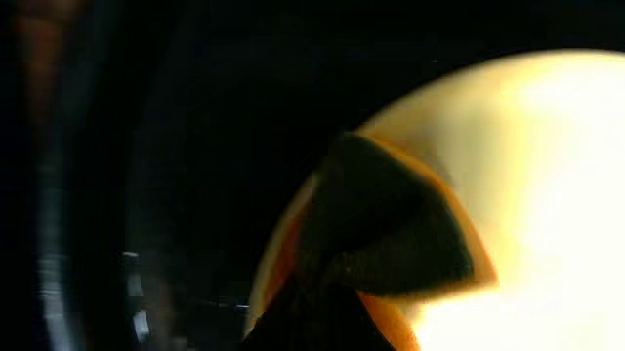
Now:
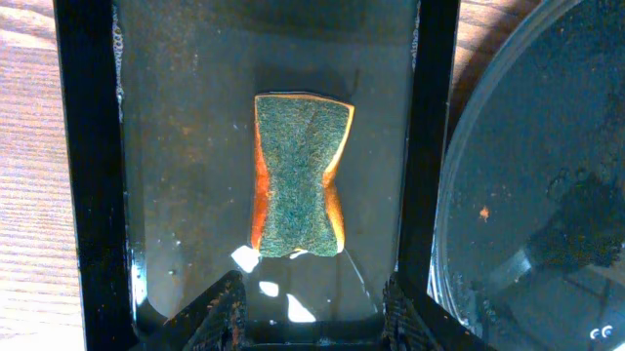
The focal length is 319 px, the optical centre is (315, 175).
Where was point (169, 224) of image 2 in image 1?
out of view
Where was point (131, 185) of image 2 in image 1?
out of view
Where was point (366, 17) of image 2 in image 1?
out of view
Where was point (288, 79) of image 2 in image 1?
out of view
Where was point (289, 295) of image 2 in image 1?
out of view
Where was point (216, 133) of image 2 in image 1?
out of view
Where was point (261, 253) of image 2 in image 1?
out of view
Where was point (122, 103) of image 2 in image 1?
out of view
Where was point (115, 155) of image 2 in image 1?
out of view
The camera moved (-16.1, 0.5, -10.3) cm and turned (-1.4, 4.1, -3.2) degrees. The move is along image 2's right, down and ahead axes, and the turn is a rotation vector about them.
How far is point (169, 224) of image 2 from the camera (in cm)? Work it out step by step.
In image 1: out of view, so can't triangulate
Estimated depth ≈ 19.7 cm
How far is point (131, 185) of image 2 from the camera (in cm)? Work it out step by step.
In image 1: out of view, so can't triangulate
Estimated depth ≈ 19.1 cm
